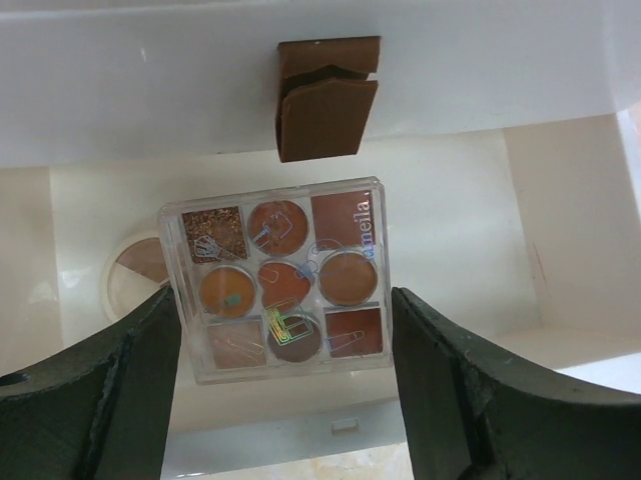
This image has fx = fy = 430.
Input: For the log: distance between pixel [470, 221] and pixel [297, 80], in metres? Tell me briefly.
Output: They're about 0.166 m apart.
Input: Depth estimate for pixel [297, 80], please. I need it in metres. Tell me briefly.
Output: 0.089 m, roughly.
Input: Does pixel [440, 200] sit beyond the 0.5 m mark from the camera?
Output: no
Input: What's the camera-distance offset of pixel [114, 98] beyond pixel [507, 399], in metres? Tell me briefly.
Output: That's about 0.032 m.
